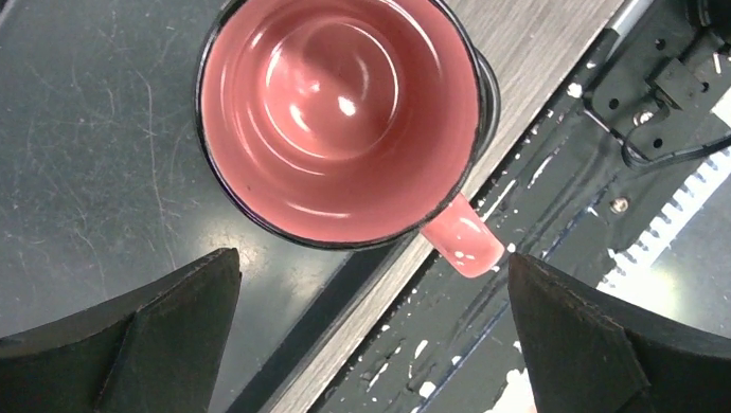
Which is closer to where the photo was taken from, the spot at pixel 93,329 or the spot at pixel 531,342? Looks like the spot at pixel 93,329.
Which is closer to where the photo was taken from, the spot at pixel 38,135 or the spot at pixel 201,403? Looks like the spot at pixel 201,403.
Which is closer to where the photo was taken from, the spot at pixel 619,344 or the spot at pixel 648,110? Looks like the spot at pixel 619,344.
